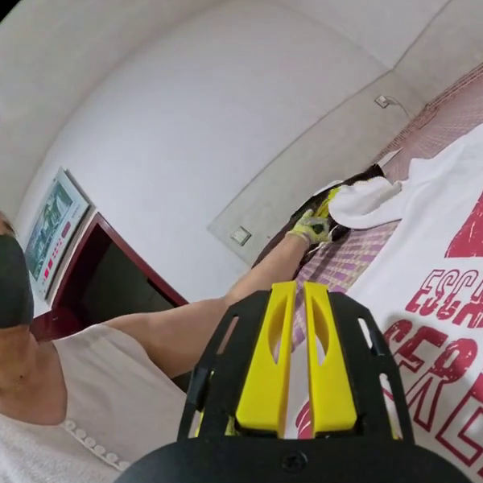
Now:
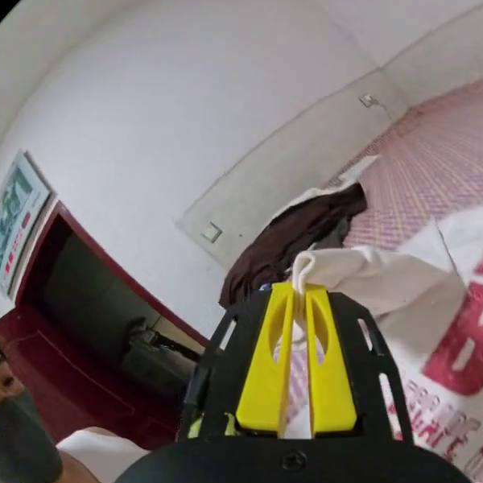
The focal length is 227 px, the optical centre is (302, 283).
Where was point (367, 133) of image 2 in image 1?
[387, 131]
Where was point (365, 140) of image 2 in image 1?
[386, 138]
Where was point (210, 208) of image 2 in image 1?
[239, 213]
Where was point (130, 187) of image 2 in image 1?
[163, 197]
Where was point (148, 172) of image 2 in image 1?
[180, 183]
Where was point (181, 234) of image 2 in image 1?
[212, 239]
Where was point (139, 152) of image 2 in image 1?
[171, 165]
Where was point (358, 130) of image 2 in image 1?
[378, 129]
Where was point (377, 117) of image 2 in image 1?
[395, 116]
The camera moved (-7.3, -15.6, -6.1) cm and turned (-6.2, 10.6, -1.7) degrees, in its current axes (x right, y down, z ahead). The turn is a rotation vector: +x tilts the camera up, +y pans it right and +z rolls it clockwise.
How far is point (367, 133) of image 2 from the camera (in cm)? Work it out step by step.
Same point in image 1: (387, 131)
Lens distortion: too large to triangulate
Estimated depth ≈ 149.1 cm
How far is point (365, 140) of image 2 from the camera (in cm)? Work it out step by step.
Same point in image 1: (386, 138)
Lens distortion: too large to triangulate
Estimated depth ≈ 150.3 cm
